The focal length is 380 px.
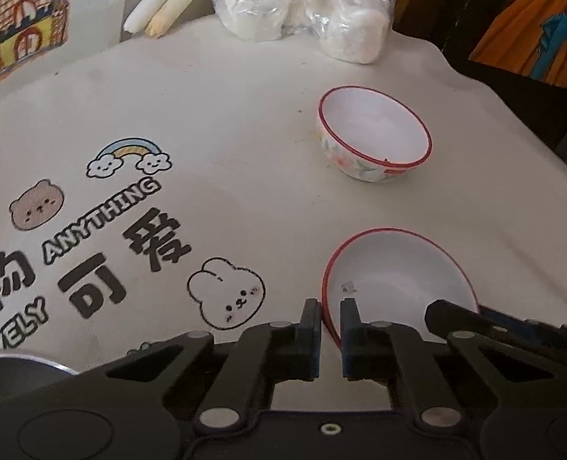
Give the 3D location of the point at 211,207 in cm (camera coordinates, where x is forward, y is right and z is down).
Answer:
(23.3, -4.5, -1.4)

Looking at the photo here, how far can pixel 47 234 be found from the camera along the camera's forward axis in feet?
0.639

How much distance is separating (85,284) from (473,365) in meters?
0.188

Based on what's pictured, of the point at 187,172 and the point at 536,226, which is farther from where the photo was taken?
the point at 536,226

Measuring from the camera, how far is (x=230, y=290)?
20.4cm

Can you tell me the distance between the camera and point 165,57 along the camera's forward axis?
31.3 centimetres

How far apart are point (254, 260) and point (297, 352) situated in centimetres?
12.0

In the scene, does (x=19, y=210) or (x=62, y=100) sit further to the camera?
(x=62, y=100)

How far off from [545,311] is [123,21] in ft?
1.482

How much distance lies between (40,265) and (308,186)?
183 mm

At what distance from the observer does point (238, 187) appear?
24.8 centimetres

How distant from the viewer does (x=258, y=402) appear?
7.0cm

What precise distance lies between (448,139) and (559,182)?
16.7 cm

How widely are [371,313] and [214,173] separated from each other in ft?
0.447

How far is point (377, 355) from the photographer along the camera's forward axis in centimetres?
9.9

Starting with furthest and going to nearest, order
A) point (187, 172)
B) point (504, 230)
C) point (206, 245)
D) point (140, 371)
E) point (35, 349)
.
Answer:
point (504, 230) > point (187, 172) > point (206, 245) > point (35, 349) > point (140, 371)

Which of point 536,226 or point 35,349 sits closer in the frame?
point 35,349

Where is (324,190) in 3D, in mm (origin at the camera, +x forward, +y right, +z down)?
(263, 29, -28)

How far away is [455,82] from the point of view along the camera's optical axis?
16.46 inches

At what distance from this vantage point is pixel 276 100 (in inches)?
12.31

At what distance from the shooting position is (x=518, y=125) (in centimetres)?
40.5

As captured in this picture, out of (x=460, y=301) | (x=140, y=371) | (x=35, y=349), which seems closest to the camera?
(x=140, y=371)

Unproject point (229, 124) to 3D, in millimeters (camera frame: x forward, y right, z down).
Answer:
(282, -43, -81)
